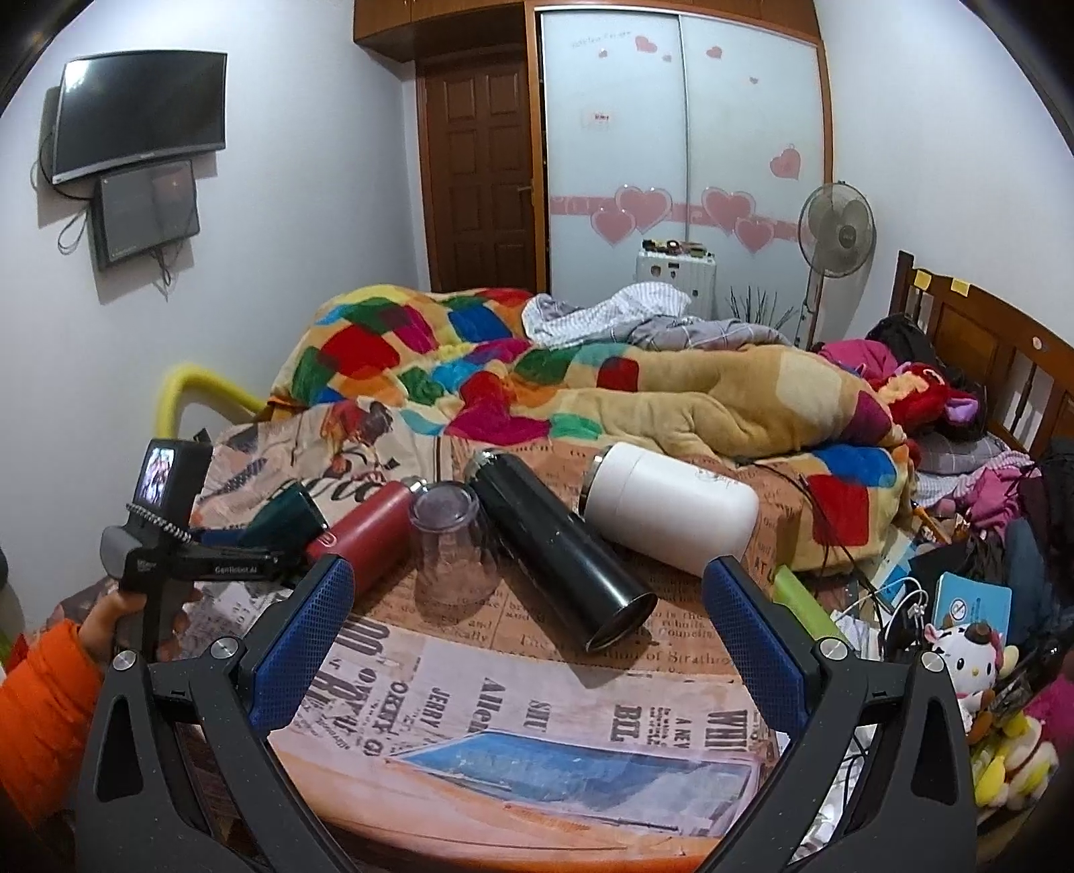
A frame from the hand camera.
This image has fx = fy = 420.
In a depth map where nearer surfaces are rendered brighter, which of the white bottle seen at (680, 514) or the fan would appear brighter?
The white bottle.

Which way should the fan be pushed to move it toward the nearest side edge of the photo, left or right?
Right.

Taking image rows numbered from the top, is the row of the white bottle seen at (680, 514) minus the row of the fan negative or positive?
Positive.

If this photo were converted to a disparity image with closer points shown lighter, which would be darker, the fan or the white bottle seen at (680, 514)?
The fan.

